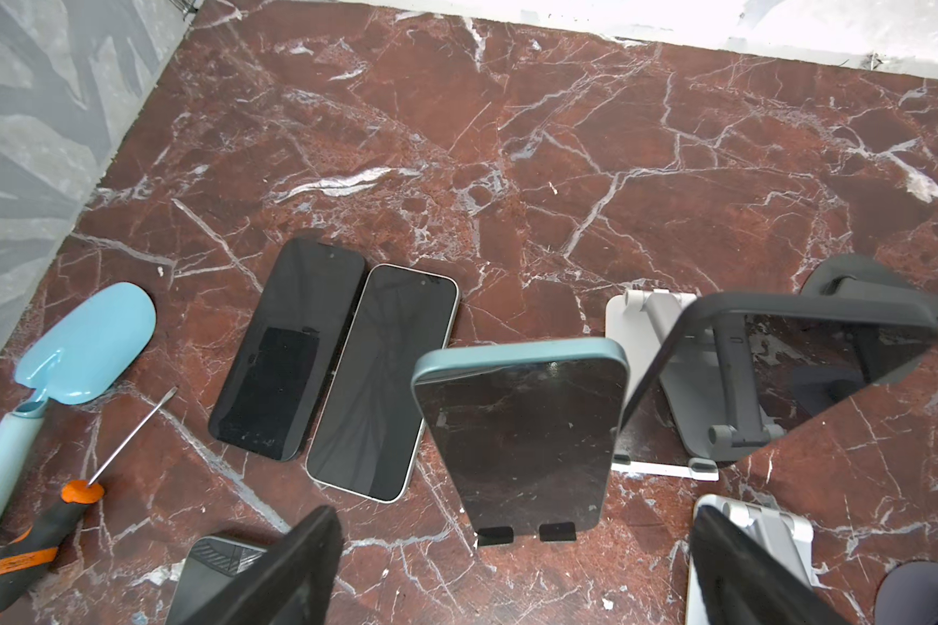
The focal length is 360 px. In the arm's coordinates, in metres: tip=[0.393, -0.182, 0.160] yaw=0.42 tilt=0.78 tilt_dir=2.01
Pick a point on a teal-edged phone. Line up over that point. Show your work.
Teal-edged phone: at (520, 442)
Going straight down, the gripper lands at: (518, 492)
Error right in the picture ≈ 0.001 m
Error up in the picture ≈ 0.019 m
Picture right, in the arm's axes = (cos(yaw), sin(yaw)) = (cos(0.42), sin(0.42)) = (0.913, 0.408)
Picture up, in the arm's axes = (-sin(yaw), cos(yaw)) = (-0.408, 0.913)
Move = error right × picture right + error up × picture up = 0.001 × (0.913, 0.408) + 0.019 × (-0.408, 0.913) = (-0.007, 0.018) m
Goal = tip + move = (0.393, -0.182) + (-0.007, 0.018) = (0.386, -0.164) m
Length of the move = √((-0.007)² + 0.018²) = 0.019 m
Lined up to begin with (within 0.02 m)? 0.019 < 0.02, so yes
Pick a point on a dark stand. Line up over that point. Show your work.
Dark stand: at (496, 535)
Going straight down, the gripper lands at: (518, 492)
Error right in the picture ≈ -0.013 m
Error up in the picture ≈ -0.027 m
Picture right, in the arm's axes = (cos(yaw), sin(yaw)) = (cos(0.42), sin(0.42)) = (0.913, 0.408)
Picture up, in the arm's axes = (-sin(yaw), cos(yaw)) = (-0.408, 0.913)
Move = error right × picture right + error up × picture up = -0.013 × (0.913, 0.408) + (-0.027) × (-0.408, 0.913) = (-0.001, -0.030) m
Goal = tip + move = (0.393, -0.182) + (-0.001, -0.030) = (0.392, -0.212) m
Length of the move = √((-0.001)² + (-0.030)²) = 0.030 m
Lined up to begin with (within 0.02 m)? 0.030 ≥ 0.02, so no
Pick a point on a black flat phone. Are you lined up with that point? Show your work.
Black flat phone: at (291, 346)
Going straight down, the gripper lands at: (518, 492)
Error right in the picture ≈ -0.164 m
Error up in the picture ≈ 0.082 m
Picture right, in the arm's axes = (cos(yaw), sin(yaw)) = (cos(0.42), sin(0.42)) = (0.913, 0.408)
Picture up, in the arm's axes = (-sin(yaw), cos(yaw)) = (-0.408, 0.913)
Move = error right × picture right + error up × picture up = -0.164 × (0.913, 0.408) + 0.082 × (-0.408, 0.913) = (-0.183, 0.008) m
Goal = tip + move = (0.393, -0.182) + (-0.183, 0.008) = (0.210, -0.174) m
Length of the move = √((-0.183)² + 0.008²) = 0.183 m
Lined up (within 0.02 m)? 0.183 ≥ 0.02, so no
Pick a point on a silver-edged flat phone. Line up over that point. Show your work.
Silver-edged flat phone: at (386, 380)
Going straight down, the gripper lands at: (518, 492)
Error right in the picture ≈ -0.092 m
Error up in the picture ≈ 0.059 m
Picture right, in the arm's axes = (cos(yaw), sin(yaw)) = (cos(0.42), sin(0.42)) = (0.913, 0.408)
Picture up, in the arm's axes = (-sin(yaw), cos(yaw)) = (-0.408, 0.913)
Move = error right × picture right + error up × picture up = -0.092 × (0.913, 0.408) + 0.059 × (-0.408, 0.913) = (-0.108, 0.016) m
Goal = tip + move = (0.393, -0.182) + (-0.108, 0.016) = (0.285, -0.166) m
Length of the move = √((-0.108)² + 0.016²) = 0.109 m
Lined up to begin with (within 0.02 m)? 0.109 ≥ 0.02, so no
